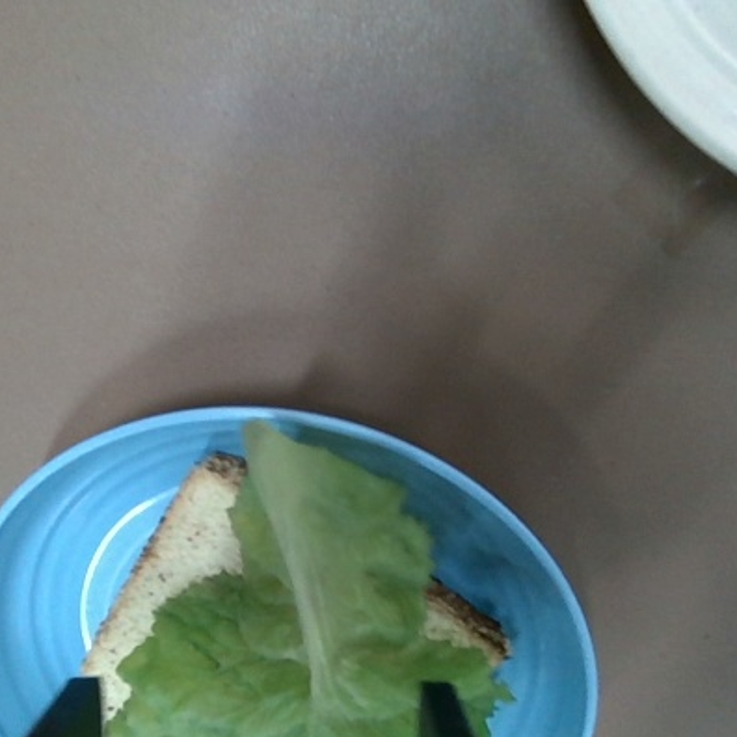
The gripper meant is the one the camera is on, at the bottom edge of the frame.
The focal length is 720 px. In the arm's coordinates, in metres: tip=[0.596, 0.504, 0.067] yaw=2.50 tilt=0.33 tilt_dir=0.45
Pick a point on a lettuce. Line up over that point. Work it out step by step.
Lettuce: at (309, 652)
Spot straight below the gripper: (296, 603)
Error right in the image ≈ 0.003 m
Error up in the image ≈ -0.016 m
Image right, in the arm's axes = (cos(yaw), sin(yaw)) = (cos(2.50), sin(2.50)) = (-0.801, 0.598)
Image up, in the arm's axes = (-sin(yaw), cos(yaw)) = (-0.598, -0.801)
Move = error right × image right + error up × image up = 0.003 × (-0.801, 0.598) + (-0.016) × (-0.598, -0.801) = (0.007, 0.015) m
Goal = tip + move = (0.596, 0.504) + (0.007, 0.015) = (0.603, 0.519) m
Distance to move = √(0.007² + 0.015²) = 0.017 m
Lined up already (within 0.02 m)? 0.017 < 0.02, so yes
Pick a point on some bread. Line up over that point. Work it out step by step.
Bread: at (181, 548)
Spot straight below the gripper: (296, 603)
Error right in the image ≈ -0.039 m
Error up in the image ≈ 0.005 m
Image right, in the arm's axes = (cos(yaw), sin(yaw)) = (cos(2.50), sin(2.50)) = (-0.801, 0.598)
Image up, in the arm's axes = (-sin(yaw), cos(yaw)) = (-0.598, -0.801)
Move = error right × image right + error up × image up = -0.039 × (-0.801, 0.598) + 0.005 × (-0.598, -0.801) = (0.028, -0.027) m
Goal = tip + move = (0.596, 0.504) + (0.028, -0.027) = (0.624, 0.477) m
Distance to move = √(0.028² + (-0.027)²) = 0.039 m
Lined up already (within 0.02 m)? 0.039 ≥ 0.02, so no
